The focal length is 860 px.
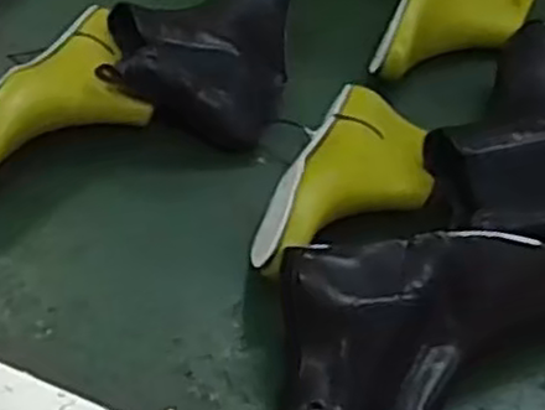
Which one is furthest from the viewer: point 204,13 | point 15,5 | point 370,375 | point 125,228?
point 15,5

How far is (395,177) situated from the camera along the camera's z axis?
740 millimetres

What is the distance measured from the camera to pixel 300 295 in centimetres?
60.5

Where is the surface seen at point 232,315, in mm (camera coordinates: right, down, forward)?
(-31, 86, 673)

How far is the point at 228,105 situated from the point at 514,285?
0.294 metres

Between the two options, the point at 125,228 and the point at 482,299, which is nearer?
the point at 482,299

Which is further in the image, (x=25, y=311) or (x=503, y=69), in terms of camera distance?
(x=503, y=69)

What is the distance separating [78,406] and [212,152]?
31.9 centimetres

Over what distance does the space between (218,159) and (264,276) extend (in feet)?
0.578

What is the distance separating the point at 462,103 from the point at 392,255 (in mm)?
333

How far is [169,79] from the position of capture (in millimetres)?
735

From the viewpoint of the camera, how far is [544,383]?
668 mm

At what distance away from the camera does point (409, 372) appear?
603mm

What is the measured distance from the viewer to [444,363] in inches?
23.92

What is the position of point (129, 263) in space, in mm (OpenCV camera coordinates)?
(-116, 47, 694)

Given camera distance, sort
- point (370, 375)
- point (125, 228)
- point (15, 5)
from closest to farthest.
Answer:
point (370, 375) → point (125, 228) → point (15, 5)

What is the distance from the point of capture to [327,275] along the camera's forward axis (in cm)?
60.6

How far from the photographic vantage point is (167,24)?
0.783 metres

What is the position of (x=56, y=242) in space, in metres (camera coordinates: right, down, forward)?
(-0.175, 0.030, 0.689)

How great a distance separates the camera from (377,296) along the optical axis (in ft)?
1.957

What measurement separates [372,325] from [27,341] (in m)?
0.250

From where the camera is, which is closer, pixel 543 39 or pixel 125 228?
pixel 125 228

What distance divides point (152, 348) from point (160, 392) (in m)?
0.038
